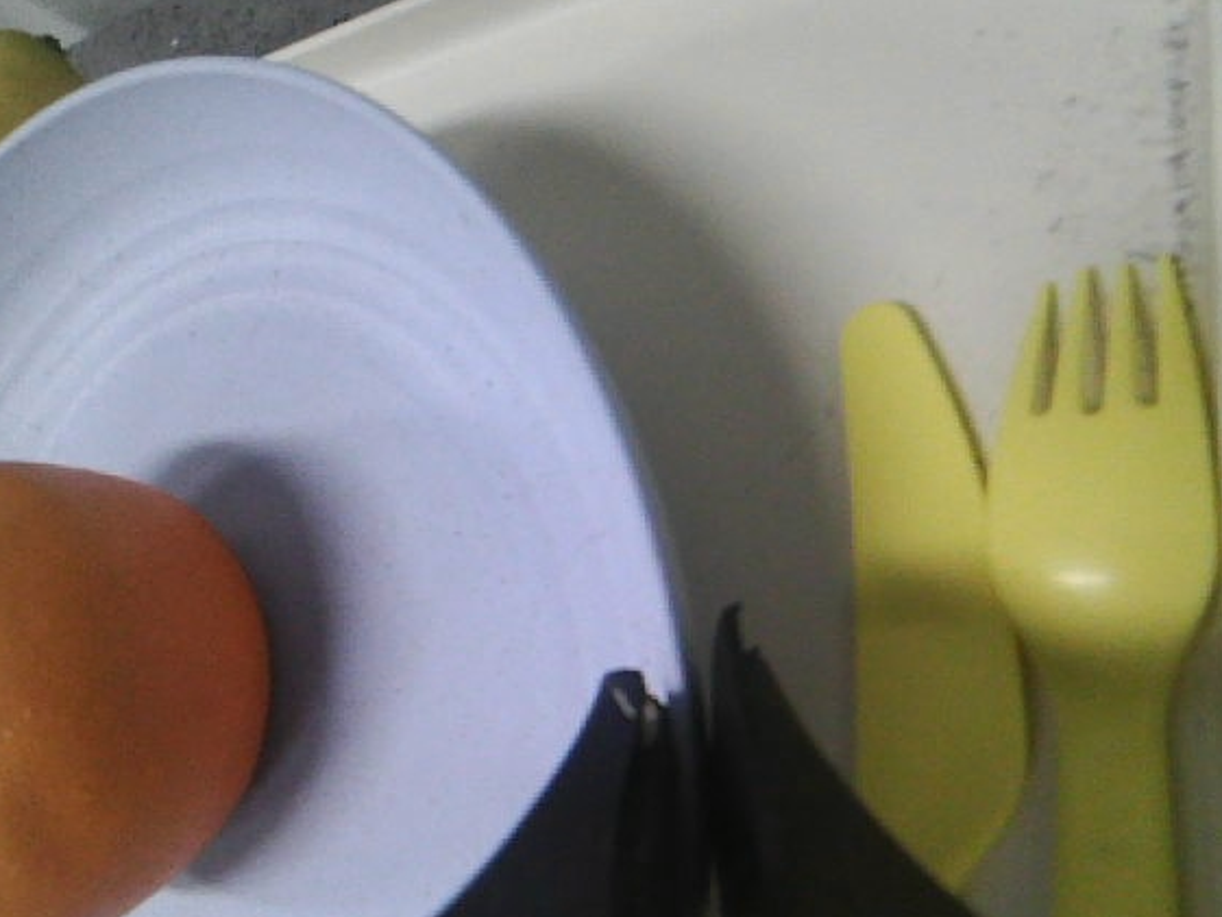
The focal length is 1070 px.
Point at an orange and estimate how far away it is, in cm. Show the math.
Pixel: (120, 626)
Endpoints: (123, 480), (123, 911)
Size in the image = 911 − 480 = 431 px
Actual size ≈ 6.4 cm
Depth = focal length × actual size / size in the image = 1070 × 6.4 / 431 = 15.9 cm
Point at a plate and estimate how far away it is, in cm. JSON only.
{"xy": [255, 306], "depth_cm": 18.6}
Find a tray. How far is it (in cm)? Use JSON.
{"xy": [741, 151], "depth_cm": 18.4}
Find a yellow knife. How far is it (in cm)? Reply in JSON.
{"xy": [939, 674], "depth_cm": 13.8}
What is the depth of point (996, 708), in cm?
13.2
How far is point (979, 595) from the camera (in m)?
0.137
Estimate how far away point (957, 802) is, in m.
0.132
